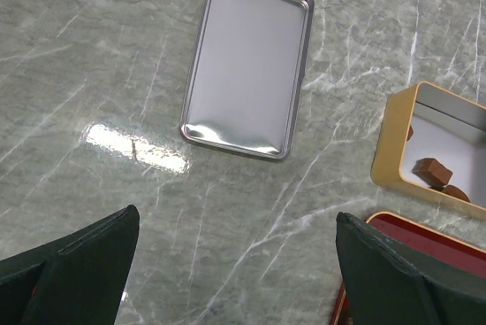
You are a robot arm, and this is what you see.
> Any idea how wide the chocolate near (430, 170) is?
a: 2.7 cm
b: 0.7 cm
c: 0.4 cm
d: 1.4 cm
a
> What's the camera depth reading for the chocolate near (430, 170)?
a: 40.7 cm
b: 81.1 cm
a
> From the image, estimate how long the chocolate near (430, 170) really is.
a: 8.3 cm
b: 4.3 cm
b
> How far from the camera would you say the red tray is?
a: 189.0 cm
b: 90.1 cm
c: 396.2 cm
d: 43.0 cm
d
